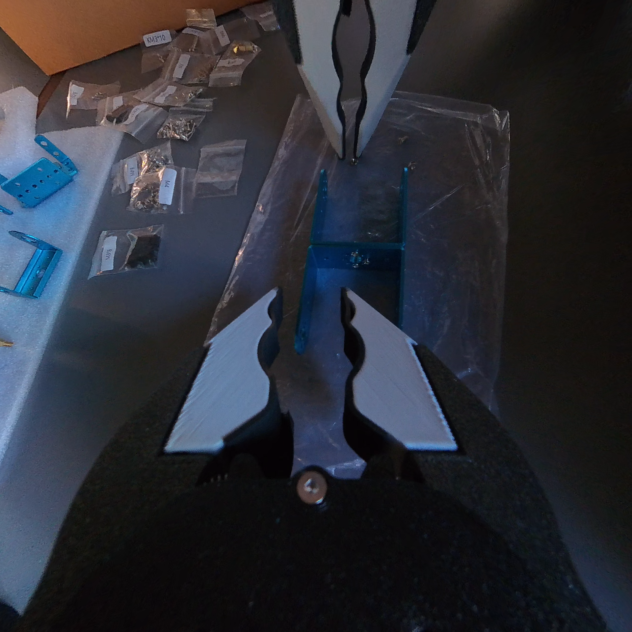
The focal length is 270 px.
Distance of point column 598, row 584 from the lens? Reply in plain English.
Around 11.3cm.
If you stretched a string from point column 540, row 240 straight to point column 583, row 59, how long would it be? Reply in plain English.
That's roughly 17.0cm.
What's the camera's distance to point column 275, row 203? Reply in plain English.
20.6cm, roughly.
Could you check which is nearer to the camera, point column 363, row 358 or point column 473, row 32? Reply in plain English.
It looks like point column 363, row 358 is nearer.
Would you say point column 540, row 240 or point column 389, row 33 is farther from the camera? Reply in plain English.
Point column 540, row 240.
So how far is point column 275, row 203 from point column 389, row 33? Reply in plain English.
11.4cm or so.
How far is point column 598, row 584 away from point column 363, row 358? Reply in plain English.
Somewhere around 14.7cm.
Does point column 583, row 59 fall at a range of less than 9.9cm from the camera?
nope
